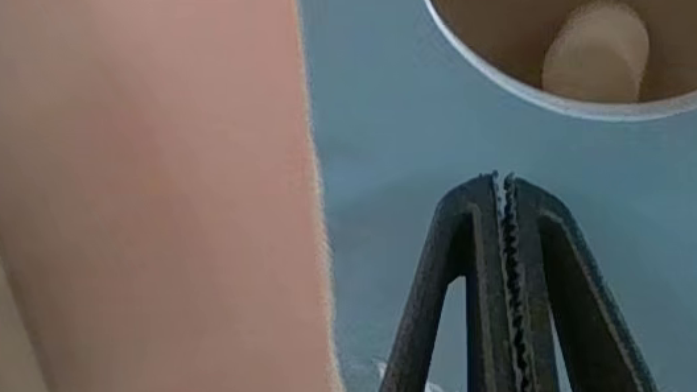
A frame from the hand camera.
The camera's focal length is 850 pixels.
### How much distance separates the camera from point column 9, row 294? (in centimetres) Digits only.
58.8

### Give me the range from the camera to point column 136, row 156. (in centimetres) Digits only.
48.2

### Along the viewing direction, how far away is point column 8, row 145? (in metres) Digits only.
0.526

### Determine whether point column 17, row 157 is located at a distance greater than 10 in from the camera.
yes

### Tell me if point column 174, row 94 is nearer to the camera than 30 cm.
no

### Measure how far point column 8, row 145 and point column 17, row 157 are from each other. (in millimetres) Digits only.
8

